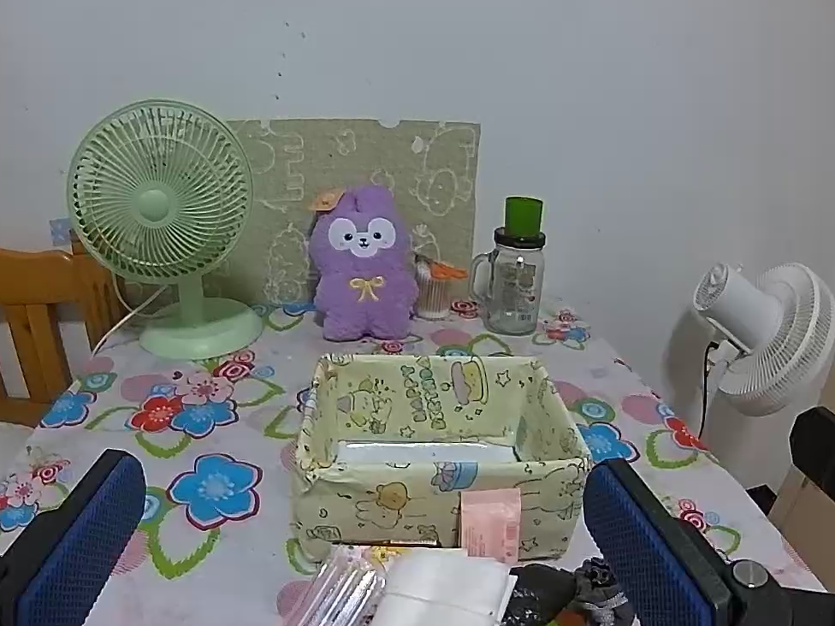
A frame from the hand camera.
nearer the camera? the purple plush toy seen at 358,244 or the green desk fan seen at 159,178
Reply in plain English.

Of the purple plush toy seen at 358,244 and the green desk fan seen at 159,178, the one in front from the camera's view is the green desk fan.

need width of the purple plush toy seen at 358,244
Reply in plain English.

Width-wise, the purple plush toy seen at 358,244 comes in at 12.2 cm.

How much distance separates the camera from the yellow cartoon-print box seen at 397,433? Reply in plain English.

The camera sees the yellow cartoon-print box seen at 397,433 at a depth of 46.0 cm.

